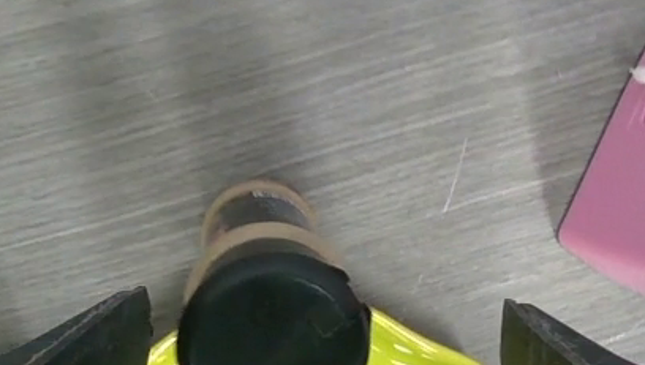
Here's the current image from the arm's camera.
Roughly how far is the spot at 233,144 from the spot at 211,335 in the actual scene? Around 11.0 cm.
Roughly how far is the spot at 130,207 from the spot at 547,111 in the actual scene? Around 15.2 cm.
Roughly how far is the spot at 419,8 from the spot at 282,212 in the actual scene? Around 9.2 cm.
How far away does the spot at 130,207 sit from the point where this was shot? Around 23.6 cm.
